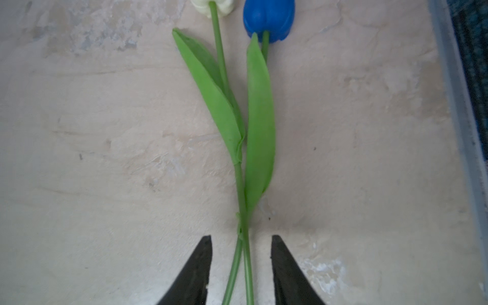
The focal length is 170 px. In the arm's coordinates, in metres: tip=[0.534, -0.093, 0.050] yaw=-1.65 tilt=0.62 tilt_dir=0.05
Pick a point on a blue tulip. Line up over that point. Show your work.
Blue tulip: at (268, 21)
Spot straight below the gripper: (242, 234)
Error right in the image ≈ 0.020 m
Error up in the image ≈ 0.133 m
Image right, in the arm's axes = (cos(yaw), sin(yaw)) = (cos(-1.65), sin(-1.65)) = (-0.079, -0.997)
Image up, in the arm's axes = (-sin(yaw), cos(yaw)) = (0.997, -0.079)
Move = error right × image right + error up × image up = 0.020 × (-0.079, -0.997) + 0.133 × (0.997, -0.079) = (0.131, -0.030) m
New position = tip + move = (0.534, -0.093) + (0.131, -0.030) = (0.665, -0.123) m
Length of the move = √(0.131² + (-0.030)²) = 0.134 m
Lined up before the move (within 0.02 m)? 0.134 ≥ 0.02, so no
